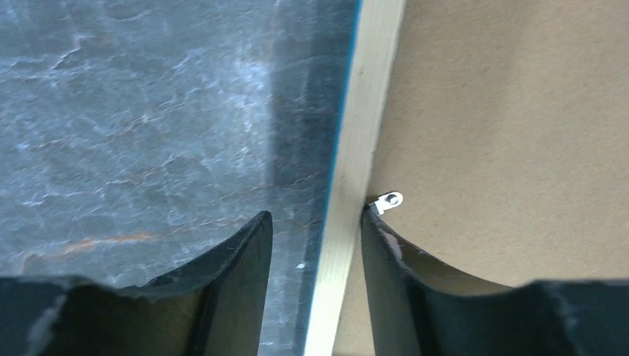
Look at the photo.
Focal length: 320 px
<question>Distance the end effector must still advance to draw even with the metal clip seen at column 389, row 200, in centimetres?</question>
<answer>1.1 cm</answer>
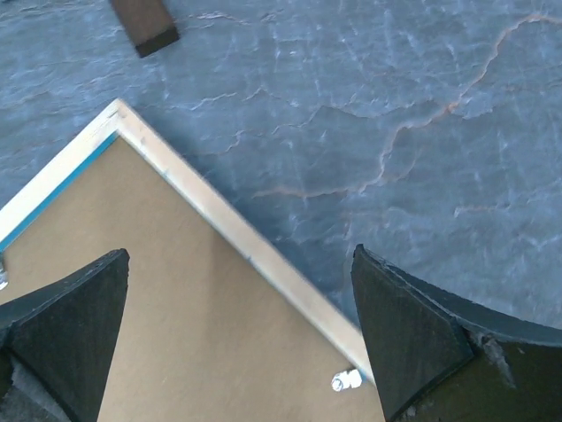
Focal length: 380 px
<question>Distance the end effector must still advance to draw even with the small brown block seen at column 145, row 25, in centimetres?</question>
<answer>16.4 cm</answer>
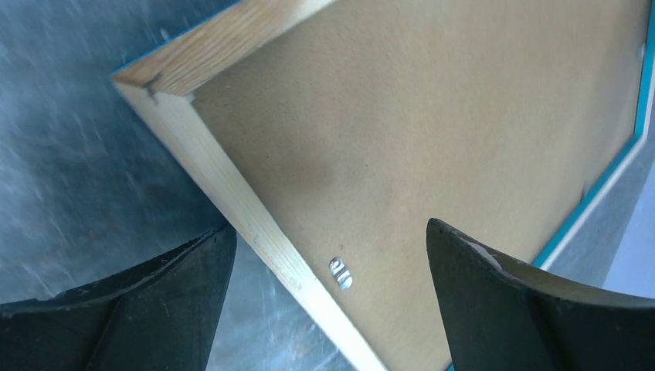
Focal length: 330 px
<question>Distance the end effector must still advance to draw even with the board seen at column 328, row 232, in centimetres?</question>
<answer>1.7 cm</answer>
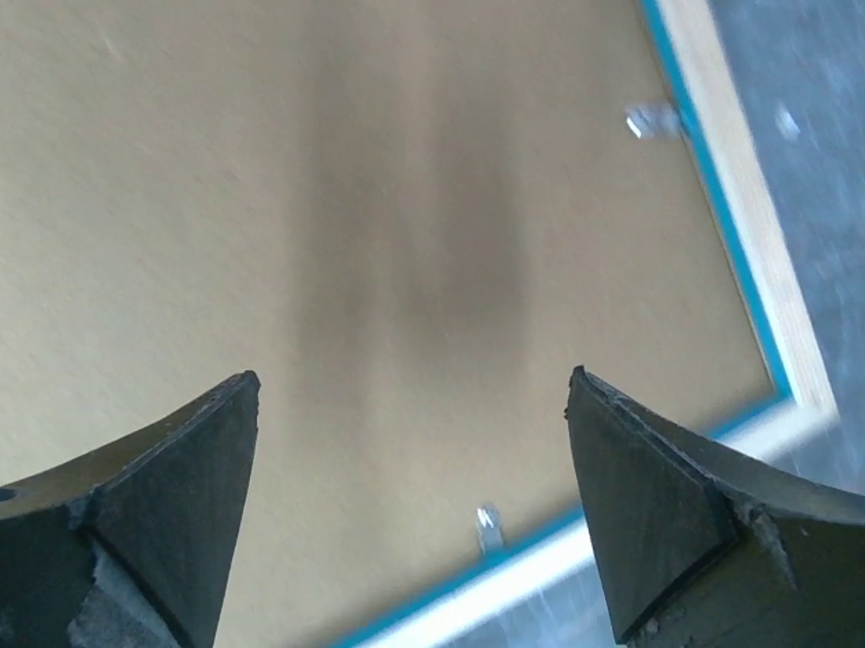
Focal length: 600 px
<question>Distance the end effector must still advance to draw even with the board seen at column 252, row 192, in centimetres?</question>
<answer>6.5 cm</answer>
